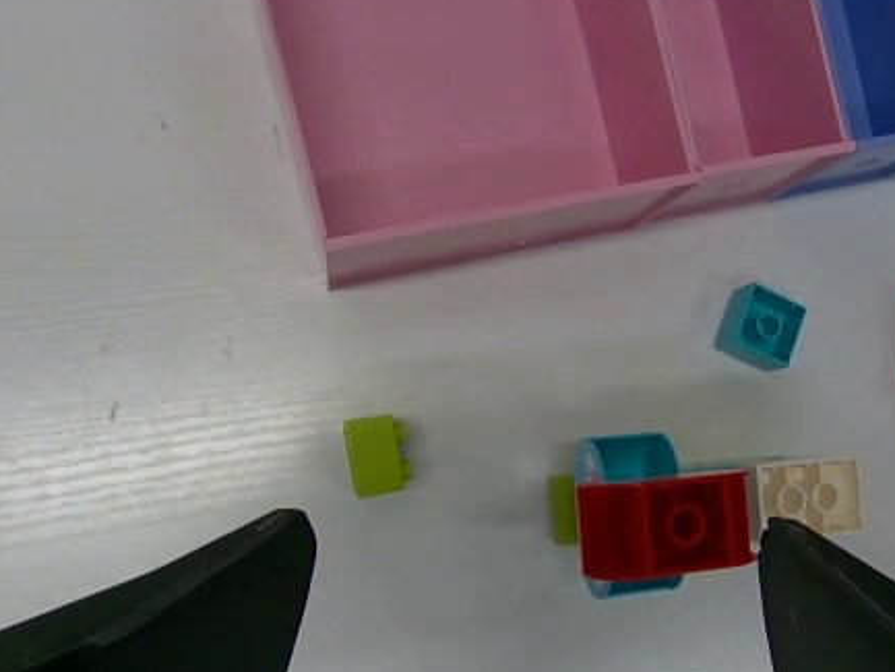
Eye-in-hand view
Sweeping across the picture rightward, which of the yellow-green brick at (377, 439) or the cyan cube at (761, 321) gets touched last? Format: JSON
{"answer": "the cyan cube"}

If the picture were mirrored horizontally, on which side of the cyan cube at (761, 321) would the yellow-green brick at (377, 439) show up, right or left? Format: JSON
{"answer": "right"}

